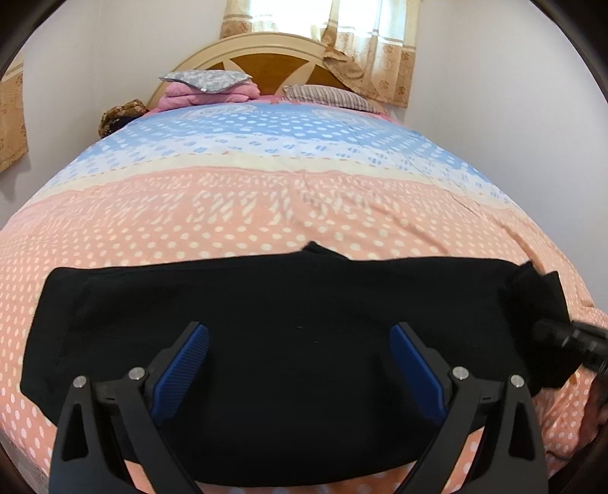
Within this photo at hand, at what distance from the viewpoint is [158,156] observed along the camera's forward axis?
1.274ft

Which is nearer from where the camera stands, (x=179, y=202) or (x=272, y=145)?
(x=179, y=202)

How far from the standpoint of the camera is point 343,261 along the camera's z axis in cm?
18.0

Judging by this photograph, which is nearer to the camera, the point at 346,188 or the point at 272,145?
the point at 346,188

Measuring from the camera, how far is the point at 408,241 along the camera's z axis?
9.20 inches

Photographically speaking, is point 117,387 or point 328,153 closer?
point 117,387

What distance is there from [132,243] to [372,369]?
25.6 cm

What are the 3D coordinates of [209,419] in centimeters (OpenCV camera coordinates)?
(-4.6, 8.4, 9.5)

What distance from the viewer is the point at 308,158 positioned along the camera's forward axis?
416 millimetres

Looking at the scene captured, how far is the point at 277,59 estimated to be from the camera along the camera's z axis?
1217 mm

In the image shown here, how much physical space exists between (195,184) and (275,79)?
1573 mm

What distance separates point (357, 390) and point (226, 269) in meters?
0.126

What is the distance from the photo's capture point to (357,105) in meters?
1.243

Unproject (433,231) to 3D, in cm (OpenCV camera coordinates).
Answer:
(16.5, -3.4, 25.0)

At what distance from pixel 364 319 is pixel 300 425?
8.0 cm

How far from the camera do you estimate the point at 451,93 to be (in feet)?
4.024

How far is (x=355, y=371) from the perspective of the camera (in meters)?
0.121

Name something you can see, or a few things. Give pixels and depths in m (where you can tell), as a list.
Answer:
- bed [304,198]: 0.300 m
- wooden headboard [266,57]
- striped pillow [327,95]: 1.243 m
